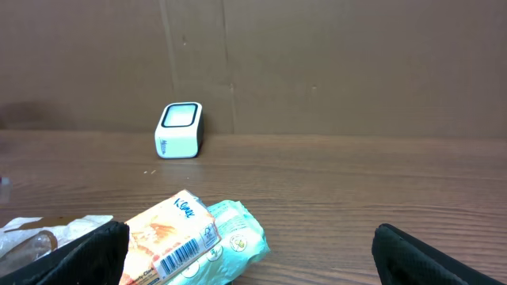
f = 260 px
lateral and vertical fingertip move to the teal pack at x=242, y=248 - Left: 0.7 centimeters and down: 7.8 centimeters
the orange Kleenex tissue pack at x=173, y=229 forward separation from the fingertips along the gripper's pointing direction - 6.7 centimeters
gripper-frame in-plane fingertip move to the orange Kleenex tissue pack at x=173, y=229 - Left: 5.6 centimeters and down: 6.1 centimeters
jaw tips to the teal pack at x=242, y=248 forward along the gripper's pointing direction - 6.6 centimeters
